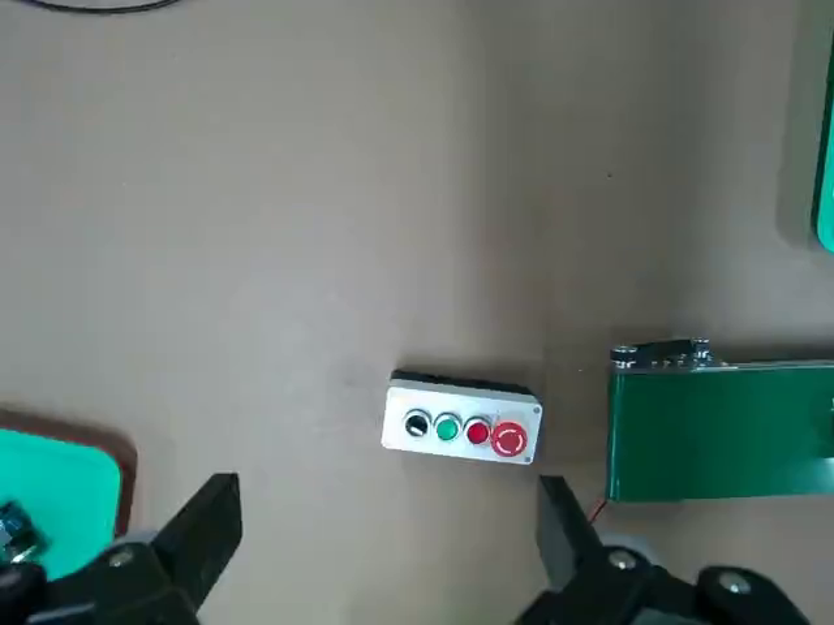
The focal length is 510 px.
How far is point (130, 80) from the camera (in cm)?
54.9
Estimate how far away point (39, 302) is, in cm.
59.0
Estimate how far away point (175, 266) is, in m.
0.585
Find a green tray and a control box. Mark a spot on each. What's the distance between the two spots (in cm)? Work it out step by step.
Green tray: at (65, 482), depth ≈ 61.6 cm
Control box: at (438, 416), depth ≈ 54.8 cm
Offset across the image ≈ 46.5 cm
Depth offset = 61.6 - 54.8 = 6.8 cm
Total distance = √(offset across the image² + depth offset²) = √(46.5² + 6.8²) = 47.0 cm
